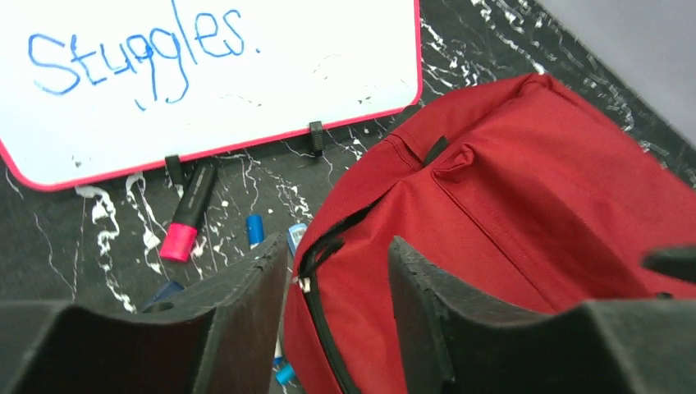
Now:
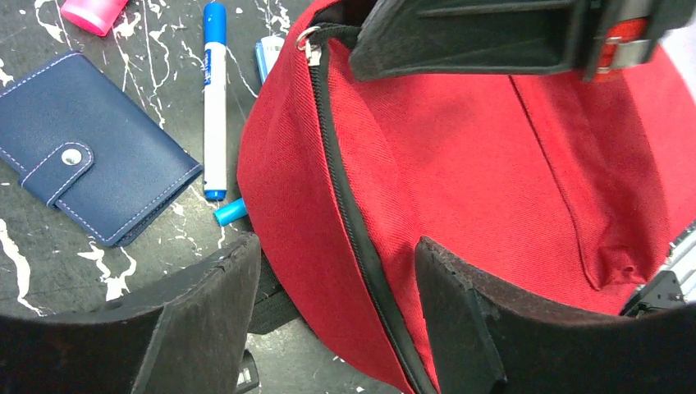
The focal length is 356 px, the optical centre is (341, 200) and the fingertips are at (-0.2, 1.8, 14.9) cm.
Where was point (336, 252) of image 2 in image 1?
out of view
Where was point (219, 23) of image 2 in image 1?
[257, 228]
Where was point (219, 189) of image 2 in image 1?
[275, 358]
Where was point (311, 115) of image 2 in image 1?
[310, 325]
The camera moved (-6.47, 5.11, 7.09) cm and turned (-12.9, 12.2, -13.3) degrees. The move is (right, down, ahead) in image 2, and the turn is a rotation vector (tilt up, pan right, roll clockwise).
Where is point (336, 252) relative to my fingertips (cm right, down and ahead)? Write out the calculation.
Match in image 1: out of view, so can't triangulate
Depth by eye ≈ 15.8 cm
Right of the camera = (x − centre x) × depth ÷ focal length = (336 − 341) × 15.8 ÷ 356 = -0.2 cm
Down from the camera = (y − centre y) × depth ÷ focal length = (252 − 200) × 15.8 ÷ 356 = 2.3 cm
Offset = (right, down, depth) − fingertips = (-0.2, 2.3, 15.8) − (-0.2, 1.8, 14.9) = (0.0, 0.5, 0.9) cm
Between the fingers? maybe
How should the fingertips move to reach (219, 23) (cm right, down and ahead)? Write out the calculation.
Match in image 1: (257, 228)
Lens distortion: small
Without the rotation = (257, 228) rotated by (12.9, -12.2, 13.3) degrees = (175, 115)
Shift in y = 115 − 23 = 92 px
Pixels from centre = 115 − 200 = -85 px
Depth = (focal length × move down − pixels from centre × move ahead) ÷ shift = (356 × 5.11 − (-85) × 7.09) ÷ 92 = (1819.16 − (-602.65)) ÷ 92 = 2421.81 ÷ 92 = 26.3 cm
Right of the camera ≈ -9.1 cm
Down from the camera ≈ -13.2 cm
Offset = (right, down, depth) − fingertips = (-9.1, -13.2, 26.3) − (-0.2, 1.8, 14.9) = (-8.9, -15.0, 11.4) cm
Between the fingers? no
